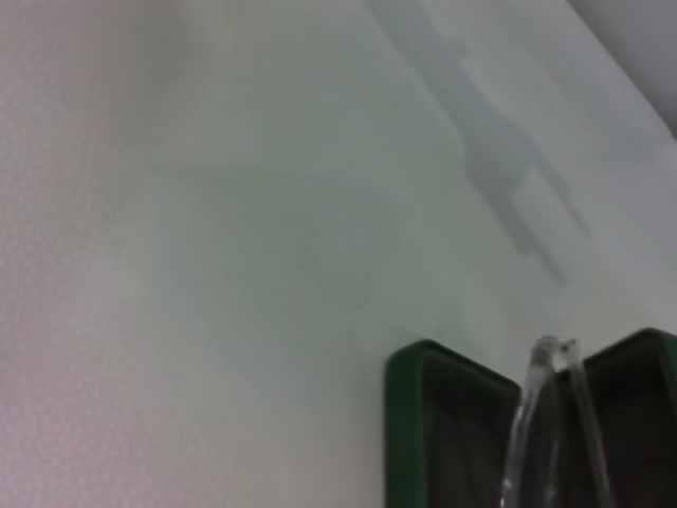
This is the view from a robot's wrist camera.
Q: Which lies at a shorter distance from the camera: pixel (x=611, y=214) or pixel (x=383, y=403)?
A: Pixel (x=383, y=403)
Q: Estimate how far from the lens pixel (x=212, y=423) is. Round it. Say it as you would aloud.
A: Eighteen centimetres
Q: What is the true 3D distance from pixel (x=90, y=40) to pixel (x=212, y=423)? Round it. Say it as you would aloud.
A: Thirteen centimetres
